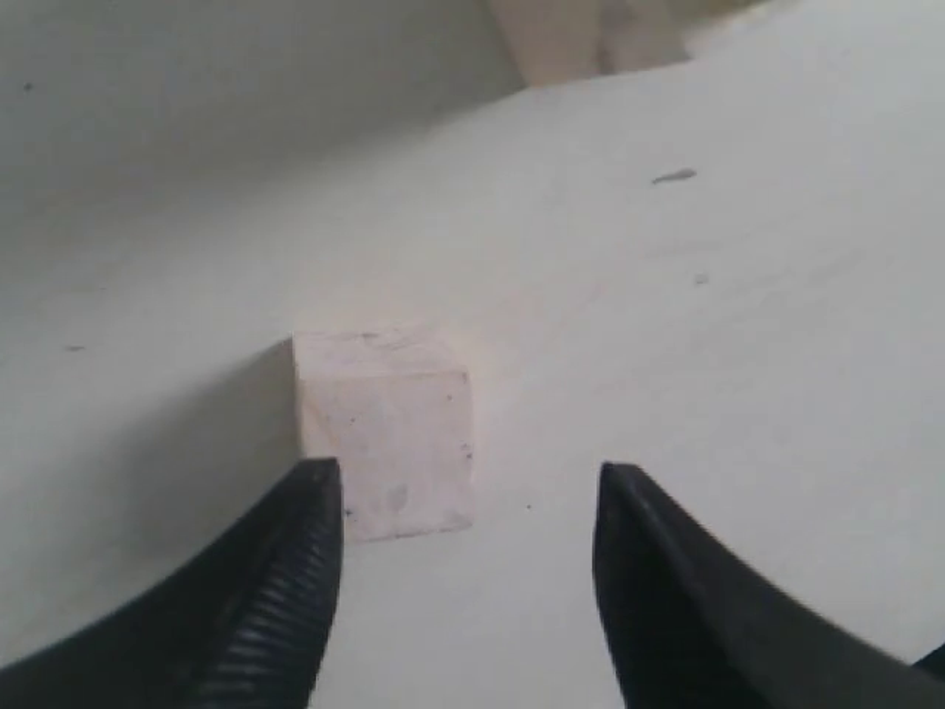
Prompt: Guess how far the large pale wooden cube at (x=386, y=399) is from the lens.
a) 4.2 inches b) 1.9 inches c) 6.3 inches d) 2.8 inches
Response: c)

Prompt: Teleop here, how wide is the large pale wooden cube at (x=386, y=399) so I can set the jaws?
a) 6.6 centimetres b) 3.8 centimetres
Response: b)

